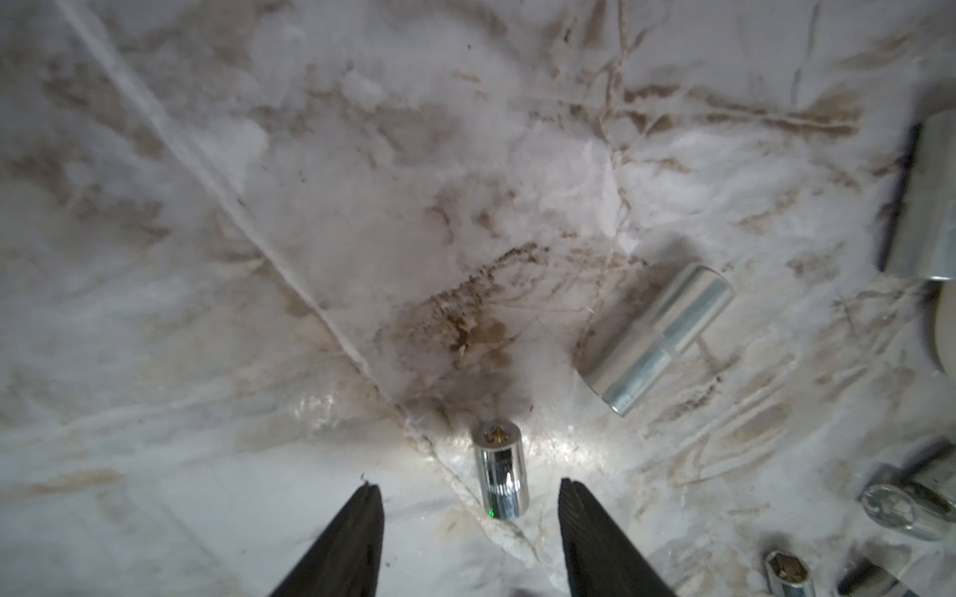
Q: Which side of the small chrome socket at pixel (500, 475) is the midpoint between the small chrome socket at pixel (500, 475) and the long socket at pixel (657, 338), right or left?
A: right
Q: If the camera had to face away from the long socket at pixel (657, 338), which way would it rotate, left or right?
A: left
